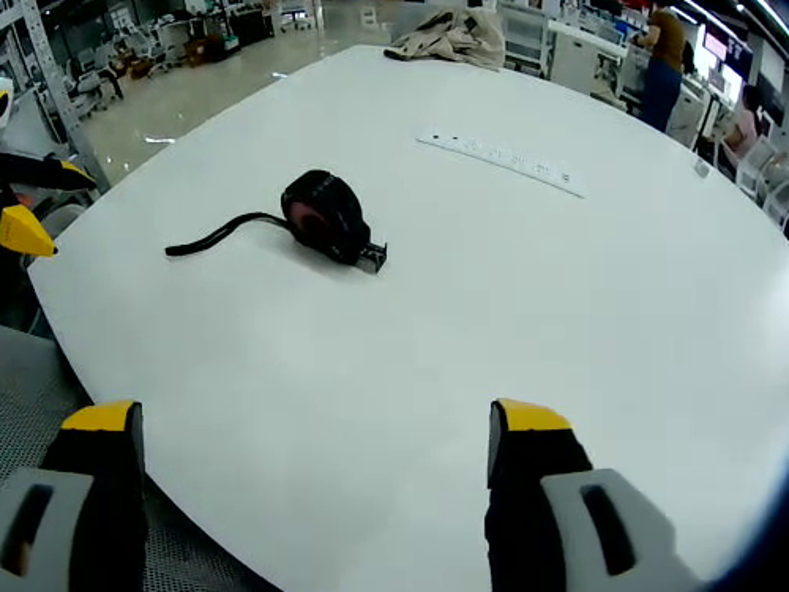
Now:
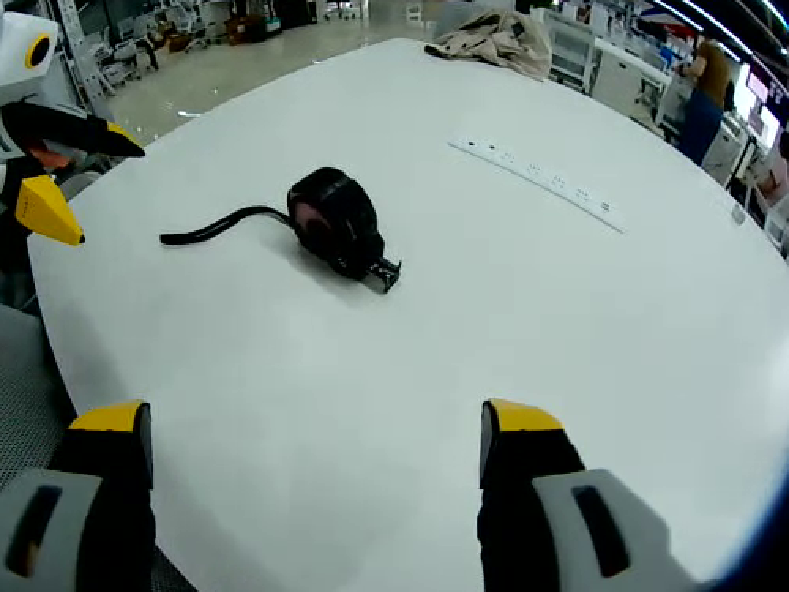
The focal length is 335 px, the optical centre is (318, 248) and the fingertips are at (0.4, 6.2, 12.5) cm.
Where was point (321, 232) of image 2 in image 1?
[315, 226]
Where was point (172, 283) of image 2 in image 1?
[181, 290]
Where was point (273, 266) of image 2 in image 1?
[273, 262]
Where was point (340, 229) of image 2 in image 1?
[332, 221]
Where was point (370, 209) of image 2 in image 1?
[355, 201]
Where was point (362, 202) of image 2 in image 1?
[348, 196]
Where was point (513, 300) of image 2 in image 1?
[490, 269]
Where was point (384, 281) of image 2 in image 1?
[374, 262]
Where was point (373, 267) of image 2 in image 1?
[363, 252]
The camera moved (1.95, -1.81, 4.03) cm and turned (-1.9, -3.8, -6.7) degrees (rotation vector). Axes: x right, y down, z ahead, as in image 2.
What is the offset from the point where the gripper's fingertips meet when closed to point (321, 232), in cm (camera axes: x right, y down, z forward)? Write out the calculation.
In image 1: (315, 226)
Lens distortion: small
Corrected for the turn = (315, 226) rotated by (1.9, 3.8, 6.7) degrees = (340, 216)
Parallax in x = 340 − 321 = 19 px
Pixels from centre = 340 − 318 = 22 px
Depth = (focal length × move right − pixels from centre × move ahead) ÷ parallax = (335 × 1.95 − 22 × 4.03) ÷ 19 = (653.25 − 88.66) ÷ 19 = 564.59 ÷ 19 = 29.7 cm
Right of the camera = (x − centre x) × depth ÷ focal length = (321 − 318) × 29.7 ÷ 335 = 0.3 cm
Down from the camera = (y − centre y) × depth ÷ focal length = (232 − 248) × 29.7 ÷ 335 = -1.4 cm
From the fingertips = (right, down, depth) − fingertips = (0.3, -1.4, 29.7) − (0.4, 6.2, 12.5) = (-0.1, -7.6, 17.2) cm
Between the fingers? no
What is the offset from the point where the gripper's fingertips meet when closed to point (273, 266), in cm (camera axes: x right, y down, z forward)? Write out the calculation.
In image 1: (273, 262)
Lens distortion: small
Corrected for the turn = (273, 262) rotated by (1.9, 3.8, 6.7) degrees = (295, 247)
Parallax in x = 295 − 273 = 22 px
Pixels from centre = 295 − 318 = -23 px
Depth = (focal length × move right − pixels from centre × move ahead) ÷ parallax = (335 × 1.95 − (-23) × 4.03) ÷ 22 = (653.25 − (-92.69)) ÷ 22 = 745.94 ÷ 22 = 33.9 cm
Right of the camera = (x − centre x) × depth ÷ focal length = (273 − 318) × 33.9 ÷ 335 = -4.6 cm
Down from the camera = (y − centre y) × depth ÷ focal length = (266 − 248) × 33.9 ÷ 335 = 1.8 cm
From the fingertips = (right, down, depth) − fingertips = (-4.6, 1.8, 33.9) − (0.4, 6.2, 12.5) = (-5.0, -4.4, 21.4) cm
Between the fingers? no
